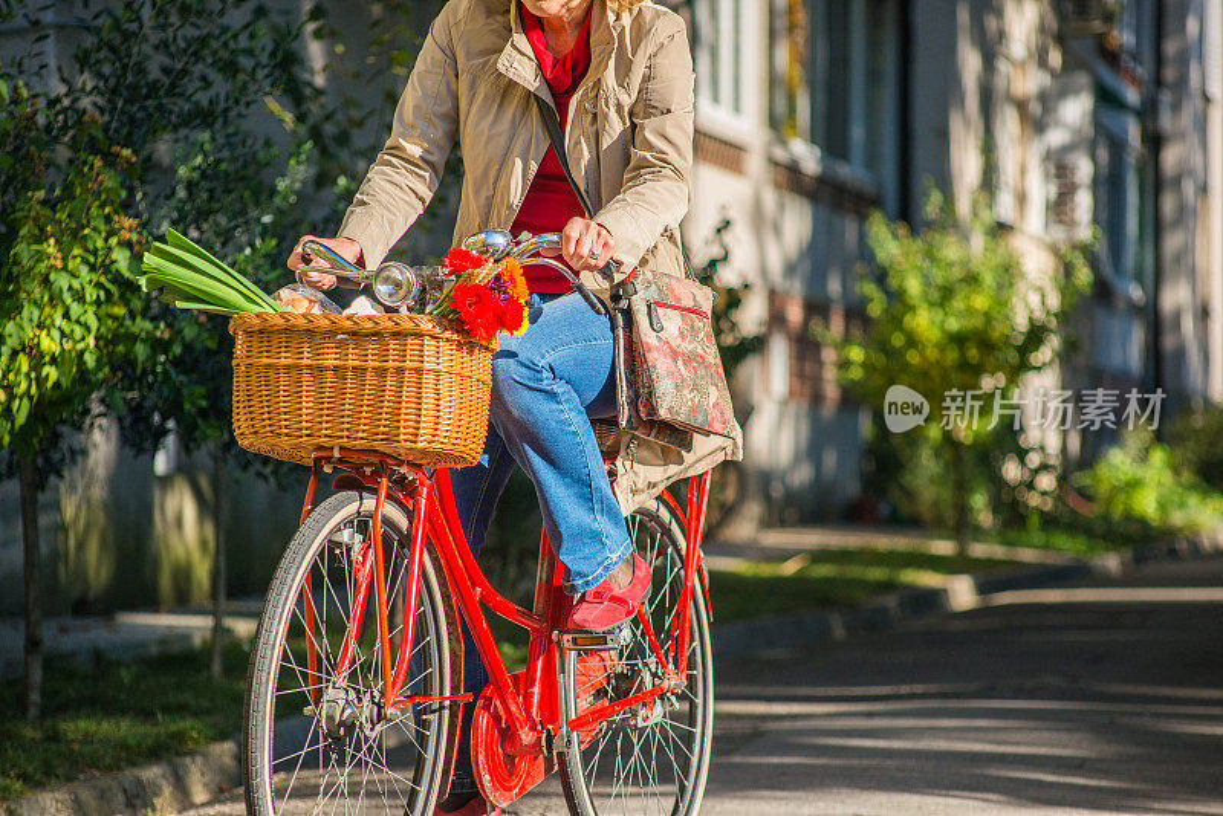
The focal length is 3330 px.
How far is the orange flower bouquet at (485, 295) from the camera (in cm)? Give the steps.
Edges: (431, 307), (528, 307)
Physical size ≈ 19.6 cm
Size in the image = 528 - 431 = 97 px
Depth = focal length * physical size / size in the image = 3330 * 19.6 / 97 = 672.9 cm
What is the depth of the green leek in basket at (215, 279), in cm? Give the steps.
Edges: (166, 233), (285, 310)
Physical size ≈ 27.8 cm
Size in the image = sqrt((285 - 166)^2 + (310 - 233)^2) = 142 px
Depth = focal length * physical size / size in the image = 3330 * 27.8 / 142 = 651.9 cm
